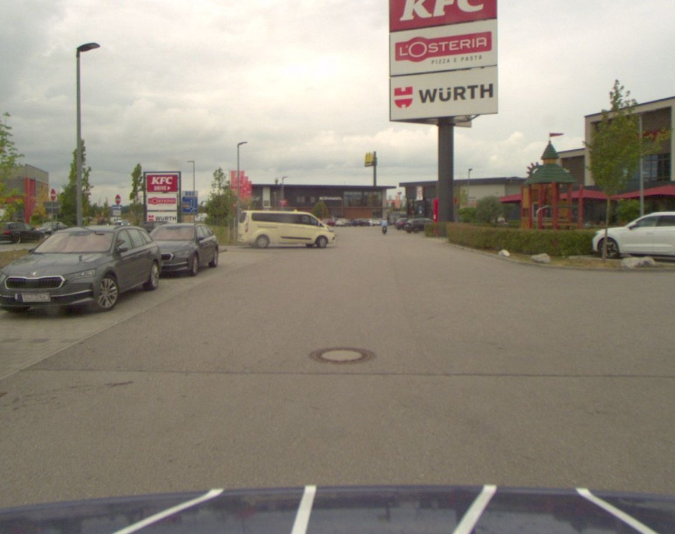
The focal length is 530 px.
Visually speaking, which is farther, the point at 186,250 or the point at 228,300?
the point at 186,250

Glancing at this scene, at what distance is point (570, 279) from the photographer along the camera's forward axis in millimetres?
14499

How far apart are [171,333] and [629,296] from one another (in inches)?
366

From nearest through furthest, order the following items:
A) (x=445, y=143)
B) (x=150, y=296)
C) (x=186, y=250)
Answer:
(x=150, y=296) < (x=186, y=250) < (x=445, y=143)

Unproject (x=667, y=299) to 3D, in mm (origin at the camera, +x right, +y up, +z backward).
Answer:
(6438, -602, -10887)

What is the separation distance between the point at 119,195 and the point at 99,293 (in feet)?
82.2

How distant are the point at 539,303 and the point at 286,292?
5.30m

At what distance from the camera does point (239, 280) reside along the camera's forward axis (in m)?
14.3

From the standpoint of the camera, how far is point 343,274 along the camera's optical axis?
616 inches

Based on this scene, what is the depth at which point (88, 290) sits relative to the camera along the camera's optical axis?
27.6 ft

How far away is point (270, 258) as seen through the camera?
2192 centimetres

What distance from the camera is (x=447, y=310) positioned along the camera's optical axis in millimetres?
9686

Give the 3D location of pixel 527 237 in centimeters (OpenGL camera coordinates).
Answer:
(770, 125, -2214)

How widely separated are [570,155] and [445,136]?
11.7m

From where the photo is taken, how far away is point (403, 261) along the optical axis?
65.6ft

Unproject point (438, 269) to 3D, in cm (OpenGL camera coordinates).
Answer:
(315, -2, -1715)

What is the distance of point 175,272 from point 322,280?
12.9 feet

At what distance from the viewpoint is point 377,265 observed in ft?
60.5

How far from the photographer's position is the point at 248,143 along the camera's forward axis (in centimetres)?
3040

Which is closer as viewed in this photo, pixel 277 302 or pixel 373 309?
pixel 373 309

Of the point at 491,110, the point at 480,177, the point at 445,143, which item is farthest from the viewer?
the point at 480,177

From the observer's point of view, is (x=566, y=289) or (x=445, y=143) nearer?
(x=566, y=289)

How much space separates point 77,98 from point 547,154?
2108cm
